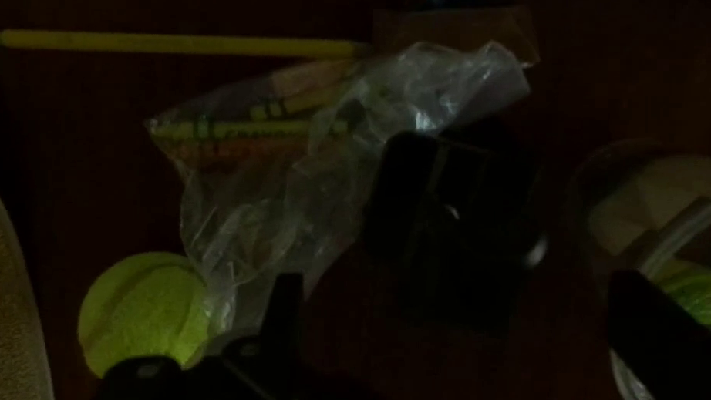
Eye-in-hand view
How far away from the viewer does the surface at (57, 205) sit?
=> approx. 26.9 centimeters
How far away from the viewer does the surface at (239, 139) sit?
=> approx. 24.2 centimeters
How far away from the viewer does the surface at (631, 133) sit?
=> approx. 25.4 centimeters
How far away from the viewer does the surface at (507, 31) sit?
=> approx. 21.8 centimeters
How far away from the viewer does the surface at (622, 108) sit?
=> approx. 24.9 centimeters
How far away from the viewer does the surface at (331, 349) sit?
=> approx. 30.2 centimeters
